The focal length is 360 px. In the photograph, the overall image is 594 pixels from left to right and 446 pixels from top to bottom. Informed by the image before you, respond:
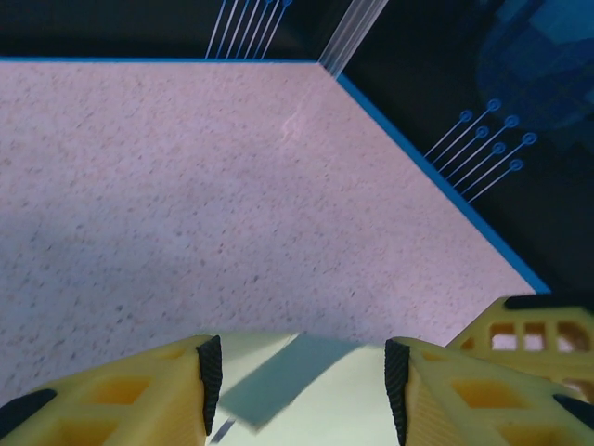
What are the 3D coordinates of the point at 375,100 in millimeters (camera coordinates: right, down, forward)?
(148, -229, 679)

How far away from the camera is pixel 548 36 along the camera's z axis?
491 millimetres

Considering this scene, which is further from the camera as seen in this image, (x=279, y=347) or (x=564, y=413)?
(x=279, y=347)

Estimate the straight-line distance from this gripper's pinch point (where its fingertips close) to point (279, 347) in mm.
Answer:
48

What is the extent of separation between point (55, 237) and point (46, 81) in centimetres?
17.1

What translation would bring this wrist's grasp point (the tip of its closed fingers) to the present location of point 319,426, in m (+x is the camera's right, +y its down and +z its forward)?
(0.011, 0.077, 0.103)

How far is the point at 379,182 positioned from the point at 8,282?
41.8 centimetres

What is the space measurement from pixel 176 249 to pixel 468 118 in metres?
0.515

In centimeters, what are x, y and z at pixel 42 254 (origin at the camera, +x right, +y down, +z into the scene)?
(-17.0, 2.1, 23.8)

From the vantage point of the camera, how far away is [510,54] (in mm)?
523

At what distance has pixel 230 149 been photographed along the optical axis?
395 millimetres

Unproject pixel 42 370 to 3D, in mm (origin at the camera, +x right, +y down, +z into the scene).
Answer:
(-144, 83, 202)

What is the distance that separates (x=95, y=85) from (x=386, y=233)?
0.353m

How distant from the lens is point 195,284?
0.279 m

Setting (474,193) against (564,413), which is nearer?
(564,413)

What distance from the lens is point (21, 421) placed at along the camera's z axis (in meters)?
0.055

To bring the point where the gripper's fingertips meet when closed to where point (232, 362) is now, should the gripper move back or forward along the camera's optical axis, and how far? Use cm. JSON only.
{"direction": "forward", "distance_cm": 3.9}

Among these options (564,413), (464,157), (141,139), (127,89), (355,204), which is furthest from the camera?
(464,157)

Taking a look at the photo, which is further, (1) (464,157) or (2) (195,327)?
(1) (464,157)

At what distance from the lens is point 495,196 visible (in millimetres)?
592

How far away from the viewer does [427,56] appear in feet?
1.956

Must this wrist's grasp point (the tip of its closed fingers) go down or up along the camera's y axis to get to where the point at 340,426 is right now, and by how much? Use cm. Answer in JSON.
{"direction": "down", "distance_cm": 8.0}

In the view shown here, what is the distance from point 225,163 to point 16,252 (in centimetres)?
19.8

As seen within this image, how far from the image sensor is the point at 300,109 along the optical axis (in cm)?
52.1

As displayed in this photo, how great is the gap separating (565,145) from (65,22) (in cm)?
63.9

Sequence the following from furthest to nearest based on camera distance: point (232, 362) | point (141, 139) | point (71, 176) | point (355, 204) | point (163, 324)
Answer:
point (355, 204), point (141, 139), point (71, 176), point (163, 324), point (232, 362)

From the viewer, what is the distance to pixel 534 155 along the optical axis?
21.31 inches
